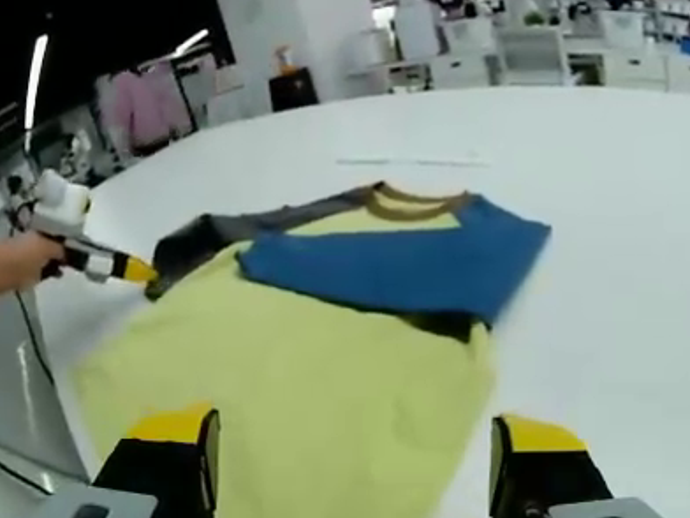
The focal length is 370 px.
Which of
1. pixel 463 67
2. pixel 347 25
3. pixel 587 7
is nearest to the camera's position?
pixel 463 67

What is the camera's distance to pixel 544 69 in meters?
1.751

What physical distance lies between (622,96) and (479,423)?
864 mm

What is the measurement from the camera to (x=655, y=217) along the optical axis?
0.271 metres

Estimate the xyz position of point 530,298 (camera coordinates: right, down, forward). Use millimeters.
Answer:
(136, 30, 250)

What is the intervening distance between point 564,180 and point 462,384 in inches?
12.03

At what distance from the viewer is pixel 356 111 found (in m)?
1.034

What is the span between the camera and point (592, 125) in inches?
19.96

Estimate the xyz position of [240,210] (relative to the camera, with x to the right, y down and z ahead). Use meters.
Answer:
(-0.166, -0.076, 0.574)

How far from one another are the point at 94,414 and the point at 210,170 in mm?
769

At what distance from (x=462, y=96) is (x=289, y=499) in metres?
0.980

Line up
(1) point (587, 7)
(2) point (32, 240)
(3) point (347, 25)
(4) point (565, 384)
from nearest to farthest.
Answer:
1. (4) point (565, 384)
2. (2) point (32, 240)
3. (3) point (347, 25)
4. (1) point (587, 7)

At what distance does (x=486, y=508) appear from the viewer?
139mm

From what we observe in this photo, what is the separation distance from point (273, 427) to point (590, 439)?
186 millimetres

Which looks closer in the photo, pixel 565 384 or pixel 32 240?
pixel 565 384

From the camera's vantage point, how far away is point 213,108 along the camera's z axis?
87.00 inches

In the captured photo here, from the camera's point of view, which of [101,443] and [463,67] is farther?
[463,67]

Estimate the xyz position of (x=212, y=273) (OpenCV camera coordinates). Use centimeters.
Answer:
(-15.1, 1.8, 40.6)

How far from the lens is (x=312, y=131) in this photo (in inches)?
37.64

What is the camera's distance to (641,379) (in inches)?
6.31

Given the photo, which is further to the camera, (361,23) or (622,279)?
(361,23)

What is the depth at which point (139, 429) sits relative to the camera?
0.240ft

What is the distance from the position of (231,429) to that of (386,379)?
0.352 feet
